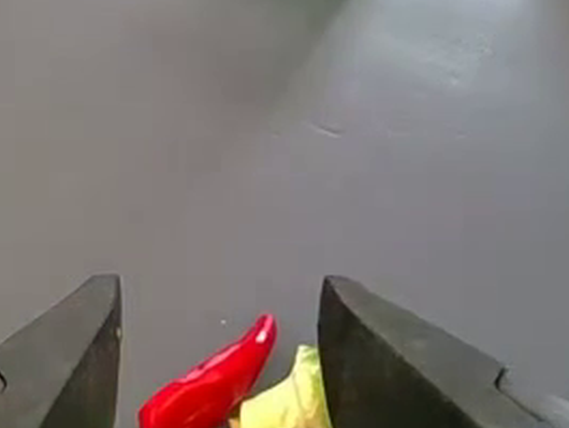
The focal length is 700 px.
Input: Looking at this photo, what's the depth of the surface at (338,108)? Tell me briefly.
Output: Looking through the camera, the surface at (338,108) is about 27.6 cm away.
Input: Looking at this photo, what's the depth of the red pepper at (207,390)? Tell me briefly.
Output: Looking through the camera, the red pepper at (207,390) is about 18.6 cm away.
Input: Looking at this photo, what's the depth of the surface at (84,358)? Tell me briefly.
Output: Looking through the camera, the surface at (84,358) is about 7.8 cm away.
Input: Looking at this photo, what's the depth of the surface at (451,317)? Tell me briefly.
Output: Looking through the camera, the surface at (451,317) is about 23.9 cm away.
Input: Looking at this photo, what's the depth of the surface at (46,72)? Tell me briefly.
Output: Looking through the camera, the surface at (46,72) is about 24.6 cm away.
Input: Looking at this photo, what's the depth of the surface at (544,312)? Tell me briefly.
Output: Looking through the camera, the surface at (544,312) is about 25.0 cm away.
